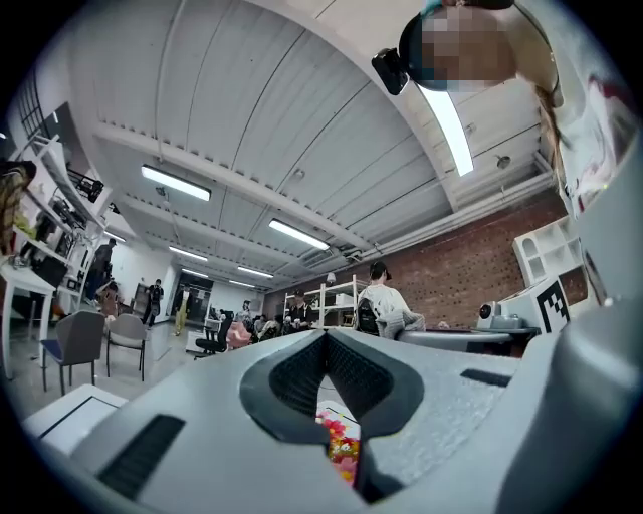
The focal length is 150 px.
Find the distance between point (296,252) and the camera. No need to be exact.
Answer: 430 cm
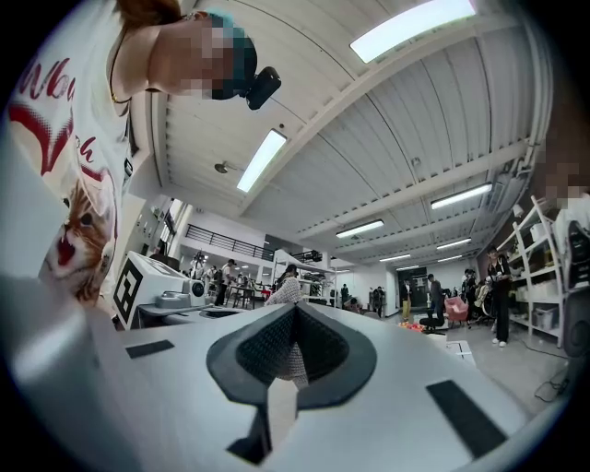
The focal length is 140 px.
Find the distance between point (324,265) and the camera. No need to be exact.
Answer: 511 cm
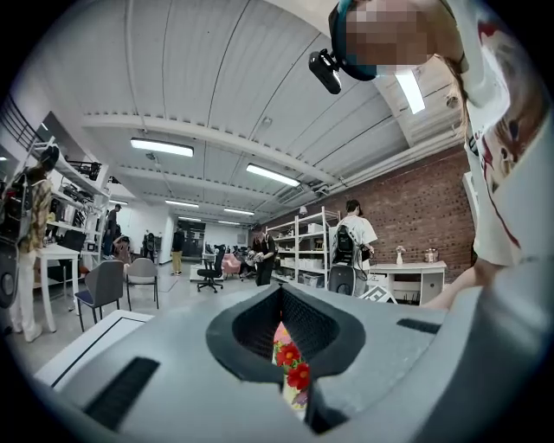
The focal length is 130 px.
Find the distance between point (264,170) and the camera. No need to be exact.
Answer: 246 cm
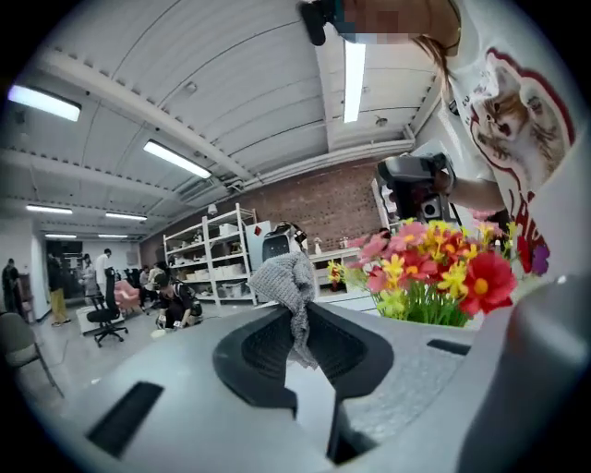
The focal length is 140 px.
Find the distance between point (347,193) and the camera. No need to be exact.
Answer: 280 cm
